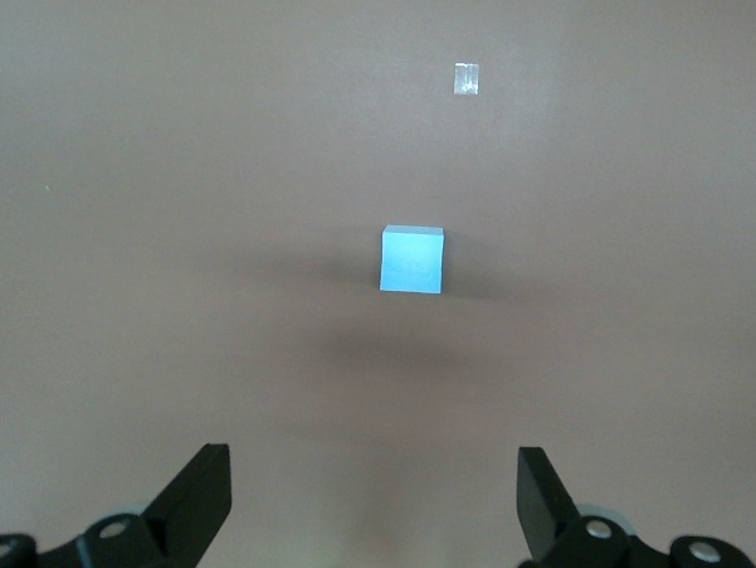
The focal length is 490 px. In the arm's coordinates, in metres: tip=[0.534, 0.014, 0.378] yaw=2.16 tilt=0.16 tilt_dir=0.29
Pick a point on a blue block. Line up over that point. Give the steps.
Blue block: pixel (411, 247)
Going straight down, the gripper lands at: (411, 255)
Error right in the picture ~ 0.001 m
Error up in the picture ~ 0.008 m
Picture right, in the arm's axes = (cos(yaw), sin(yaw)) = (cos(2.16), sin(2.16)) = (-0.556, 0.831)
Picture up, in the arm's axes = (-sin(yaw), cos(yaw)) = (-0.831, -0.556)
Move = error right * picture right + error up * picture up = 0.001 * (-0.556, 0.831) + 0.008 * (-0.831, -0.556) = (-0.007, -0.004) m
New position = tip + move = (0.534, 0.014) + (-0.007, -0.004) = (0.527, 0.010) m
Length of the move = sqrt((-0.007)**2 + (-0.004)**2) = 0.008 m
Lined up to begin with (within 0.02 m)? 0.008 < 0.02, so yes
